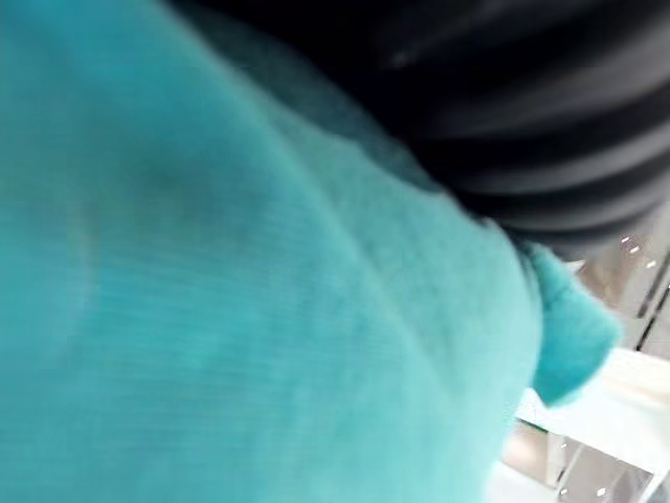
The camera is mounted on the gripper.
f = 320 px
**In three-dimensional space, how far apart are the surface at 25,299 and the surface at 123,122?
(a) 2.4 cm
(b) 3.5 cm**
(a) 2.4 cm

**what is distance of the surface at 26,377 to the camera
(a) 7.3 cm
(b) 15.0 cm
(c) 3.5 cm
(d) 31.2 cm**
(c) 3.5 cm

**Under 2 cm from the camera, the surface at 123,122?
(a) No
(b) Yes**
(a) No

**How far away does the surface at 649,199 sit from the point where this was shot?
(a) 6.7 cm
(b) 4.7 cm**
(a) 6.7 cm

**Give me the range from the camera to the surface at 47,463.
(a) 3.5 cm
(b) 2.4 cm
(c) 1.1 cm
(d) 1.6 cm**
(a) 3.5 cm

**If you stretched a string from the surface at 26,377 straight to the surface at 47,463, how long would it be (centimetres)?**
1.0 cm

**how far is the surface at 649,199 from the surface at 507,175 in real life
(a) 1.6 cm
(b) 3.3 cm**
(b) 3.3 cm

